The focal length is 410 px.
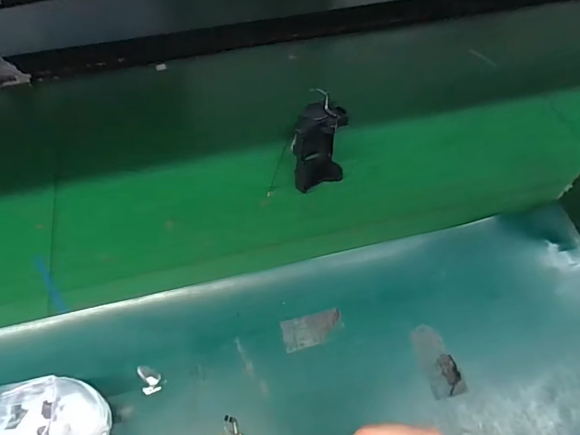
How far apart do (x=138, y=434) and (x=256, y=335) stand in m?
0.094

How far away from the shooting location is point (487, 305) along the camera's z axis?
11.80 inches

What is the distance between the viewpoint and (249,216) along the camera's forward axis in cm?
35.2

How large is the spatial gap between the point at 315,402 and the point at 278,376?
0.029 m

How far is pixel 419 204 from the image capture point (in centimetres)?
36.4

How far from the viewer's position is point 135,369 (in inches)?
10.94

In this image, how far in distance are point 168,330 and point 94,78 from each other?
34.5 centimetres

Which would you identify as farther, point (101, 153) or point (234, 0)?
point (234, 0)

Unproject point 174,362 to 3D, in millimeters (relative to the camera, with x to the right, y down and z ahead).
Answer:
(-79, 98, 280)

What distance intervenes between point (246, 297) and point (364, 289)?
88mm

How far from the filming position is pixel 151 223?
353mm

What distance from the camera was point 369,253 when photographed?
0.325 metres

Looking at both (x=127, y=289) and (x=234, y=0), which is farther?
(x=234, y=0)

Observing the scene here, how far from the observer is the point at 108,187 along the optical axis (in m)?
0.381

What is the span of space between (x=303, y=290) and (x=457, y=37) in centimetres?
44.6

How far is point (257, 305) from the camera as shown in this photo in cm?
30.1

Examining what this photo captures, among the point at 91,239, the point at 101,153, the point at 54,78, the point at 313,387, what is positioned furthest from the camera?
the point at 101,153

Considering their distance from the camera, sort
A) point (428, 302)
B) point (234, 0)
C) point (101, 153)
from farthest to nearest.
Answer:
point (234, 0), point (101, 153), point (428, 302)

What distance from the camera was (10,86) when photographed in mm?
466

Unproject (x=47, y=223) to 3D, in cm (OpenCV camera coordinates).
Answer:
(-20.7, 0.5, 35.1)

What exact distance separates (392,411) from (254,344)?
0.330 ft

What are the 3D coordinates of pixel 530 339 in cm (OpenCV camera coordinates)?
(17.0, 8.6, 29.1)

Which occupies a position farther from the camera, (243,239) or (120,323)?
(243,239)
